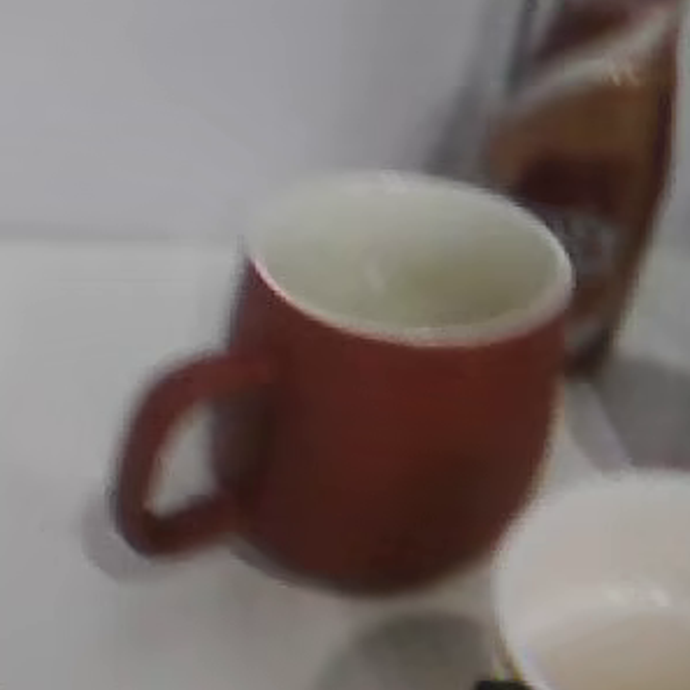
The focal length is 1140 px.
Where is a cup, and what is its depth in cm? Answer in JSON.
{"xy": [382, 384], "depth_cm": 25.2}
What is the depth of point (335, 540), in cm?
28.4
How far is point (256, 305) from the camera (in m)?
0.267
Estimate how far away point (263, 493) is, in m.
0.288
